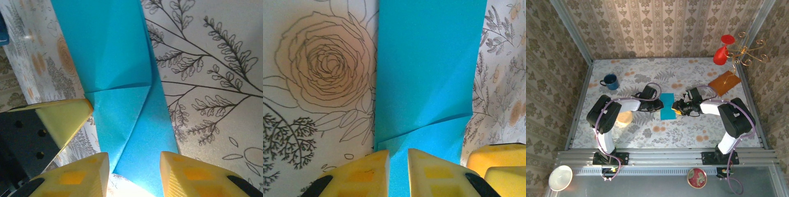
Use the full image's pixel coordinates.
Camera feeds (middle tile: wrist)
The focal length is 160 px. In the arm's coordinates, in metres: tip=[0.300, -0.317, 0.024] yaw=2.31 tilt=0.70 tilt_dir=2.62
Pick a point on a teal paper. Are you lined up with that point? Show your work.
Teal paper: at (427, 61)
Going straight down, the gripper lands at: (393, 153)
Gap right in the image ≈ 0.027 m
Gap up in the image ≈ 0.054 m
Image right, in the arm's axes = (cos(yaw), sin(yaw)) = (cos(2.31), sin(2.31)) = (-0.674, 0.739)
Image up, in the arm's axes = (-sin(yaw), cos(yaw)) = (-0.739, -0.674)
Move = gap right × image right + gap up × image up = 0.027 × (-0.674, 0.739) + 0.054 × (-0.739, -0.674) = (-0.058, -0.016) m
Target = tip + move = (0.300, -0.317) + (-0.058, -0.016) = (0.242, -0.333) m
Length of the move = √((-0.058)² + (-0.016)²) = 0.060 m
Lined up (within 0.02 m)? 0.060 ≥ 0.02, so no
